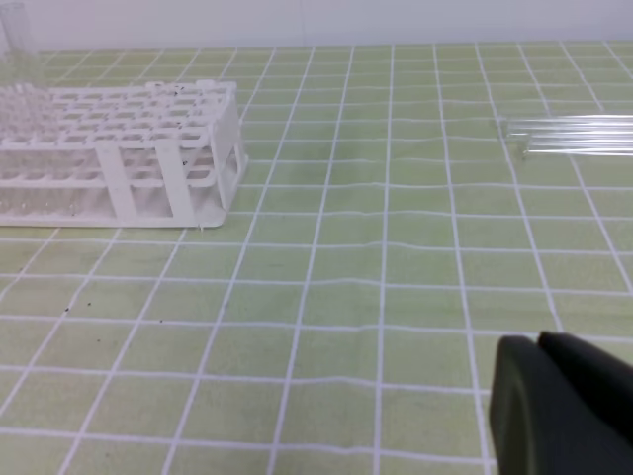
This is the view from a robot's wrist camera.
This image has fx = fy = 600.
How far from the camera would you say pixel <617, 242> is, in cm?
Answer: 38.9 centimetres
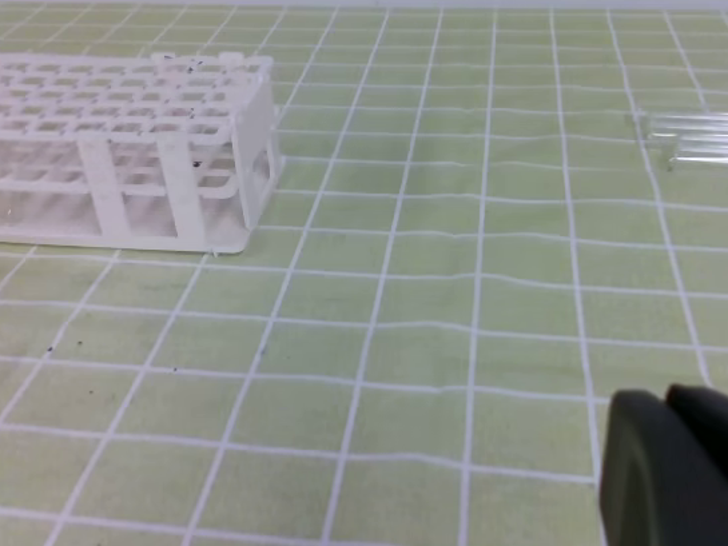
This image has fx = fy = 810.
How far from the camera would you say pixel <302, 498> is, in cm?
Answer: 29.6 centimetres
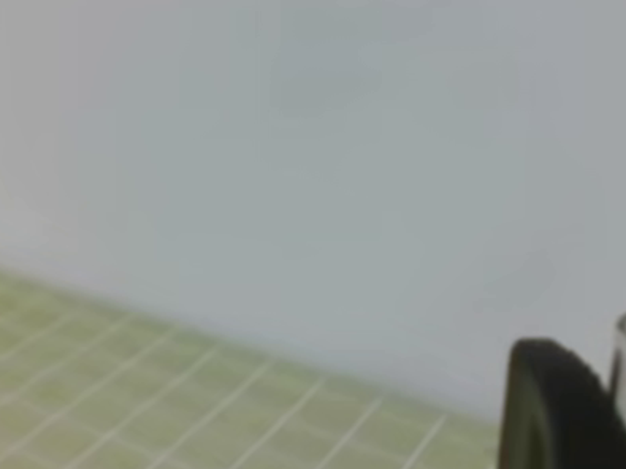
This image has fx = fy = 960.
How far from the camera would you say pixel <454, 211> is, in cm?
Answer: 65.0 centimetres
